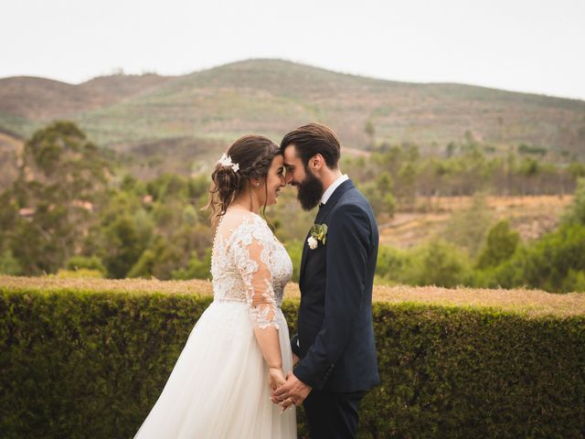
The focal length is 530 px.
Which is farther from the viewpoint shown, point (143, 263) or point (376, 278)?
point (143, 263)

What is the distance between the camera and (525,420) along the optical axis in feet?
13.2

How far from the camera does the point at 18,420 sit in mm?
4781

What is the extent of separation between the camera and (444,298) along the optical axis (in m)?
4.45

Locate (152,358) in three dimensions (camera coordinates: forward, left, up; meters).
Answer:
(4.53, 1.19, -1.18)

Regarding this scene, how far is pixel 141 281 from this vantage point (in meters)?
5.21

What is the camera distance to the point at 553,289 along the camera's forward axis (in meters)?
15.5

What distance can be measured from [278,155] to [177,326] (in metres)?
2.05

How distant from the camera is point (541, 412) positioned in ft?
13.0

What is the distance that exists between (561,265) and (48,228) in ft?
97.2

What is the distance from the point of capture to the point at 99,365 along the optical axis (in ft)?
15.1

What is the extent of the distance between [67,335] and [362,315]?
2977mm

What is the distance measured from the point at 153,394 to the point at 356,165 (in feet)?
176

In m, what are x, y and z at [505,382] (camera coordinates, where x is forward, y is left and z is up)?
(4.01, -1.60, -1.22)

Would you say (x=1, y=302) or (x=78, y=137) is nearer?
(x=1, y=302)

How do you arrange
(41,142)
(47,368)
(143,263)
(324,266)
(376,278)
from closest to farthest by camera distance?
(324,266)
(47,368)
(376,278)
(143,263)
(41,142)

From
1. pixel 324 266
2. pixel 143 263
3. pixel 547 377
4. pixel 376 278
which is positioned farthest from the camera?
pixel 143 263

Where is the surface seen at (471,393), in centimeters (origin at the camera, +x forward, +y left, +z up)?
(409, -137, -133)

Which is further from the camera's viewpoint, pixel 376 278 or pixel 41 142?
pixel 41 142

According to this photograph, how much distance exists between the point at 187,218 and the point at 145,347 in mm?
34644

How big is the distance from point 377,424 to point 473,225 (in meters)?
32.4

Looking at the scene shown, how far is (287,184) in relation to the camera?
3205 millimetres

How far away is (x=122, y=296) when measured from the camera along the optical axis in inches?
181
